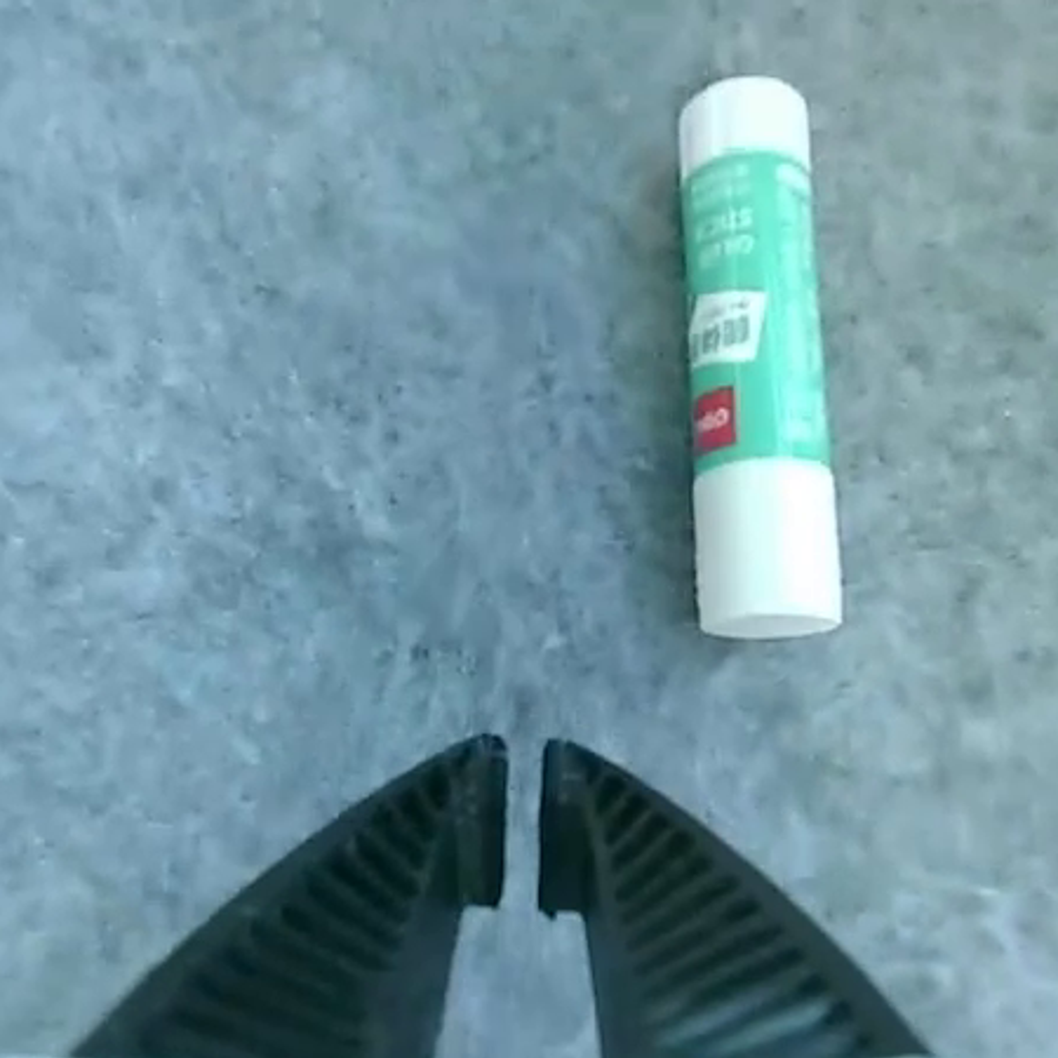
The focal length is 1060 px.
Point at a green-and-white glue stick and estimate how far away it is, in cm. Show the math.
Pixel: (758, 353)
Edges: (745, 76), (771, 637)
Span in pixels = √((771 - 745)² + (637 - 76)²) = 562 px
Actual span ≈ 8.6 cm
Depth = focal length · actual span / span in pixels = 1060 · 8.6 / 562 = 16.2 cm
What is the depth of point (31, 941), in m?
0.140
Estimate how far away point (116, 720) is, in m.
0.147
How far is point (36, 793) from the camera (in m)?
0.144
